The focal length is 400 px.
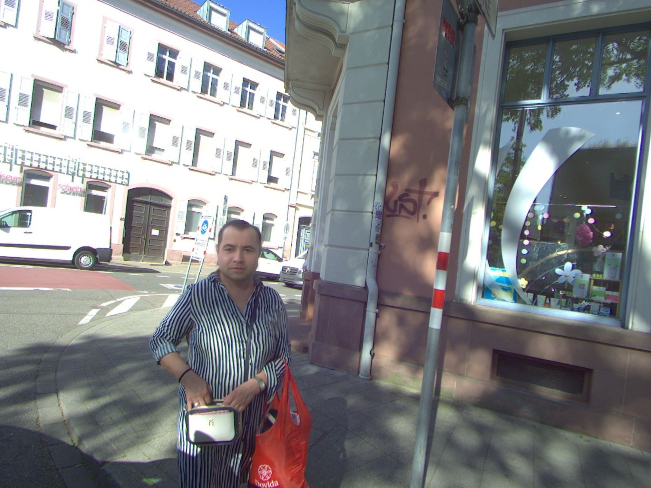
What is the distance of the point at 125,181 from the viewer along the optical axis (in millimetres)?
18957

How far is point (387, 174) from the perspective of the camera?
440cm

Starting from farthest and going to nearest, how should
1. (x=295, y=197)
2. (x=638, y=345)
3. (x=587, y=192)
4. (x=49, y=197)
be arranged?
1. (x=295, y=197)
2. (x=49, y=197)
3. (x=587, y=192)
4. (x=638, y=345)

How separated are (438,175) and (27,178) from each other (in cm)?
1886

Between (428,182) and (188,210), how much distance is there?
62.0 ft

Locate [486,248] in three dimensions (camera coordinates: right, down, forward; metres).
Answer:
(1.59, 0.05, 4.06)

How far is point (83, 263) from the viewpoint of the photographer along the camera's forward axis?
13302mm

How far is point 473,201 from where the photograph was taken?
4.09m

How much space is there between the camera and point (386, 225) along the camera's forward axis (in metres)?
4.44

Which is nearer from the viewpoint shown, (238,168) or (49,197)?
(49,197)

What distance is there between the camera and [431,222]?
4.24 metres

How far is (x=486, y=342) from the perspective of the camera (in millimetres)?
3867

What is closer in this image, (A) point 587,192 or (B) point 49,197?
(A) point 587,192

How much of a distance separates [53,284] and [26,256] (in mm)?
4265

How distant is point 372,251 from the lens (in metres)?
4.38

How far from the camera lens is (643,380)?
10.9ft

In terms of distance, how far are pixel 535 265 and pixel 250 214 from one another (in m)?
19.5

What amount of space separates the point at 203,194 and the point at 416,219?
744 inches

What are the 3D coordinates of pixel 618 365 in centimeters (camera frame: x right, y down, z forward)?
(241, 97, 341)

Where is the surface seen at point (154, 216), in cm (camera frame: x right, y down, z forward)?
(-875, -133, 2012)

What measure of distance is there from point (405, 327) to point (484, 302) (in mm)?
838

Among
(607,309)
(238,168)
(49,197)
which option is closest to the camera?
(607,309)

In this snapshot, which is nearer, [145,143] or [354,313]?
[354,313]
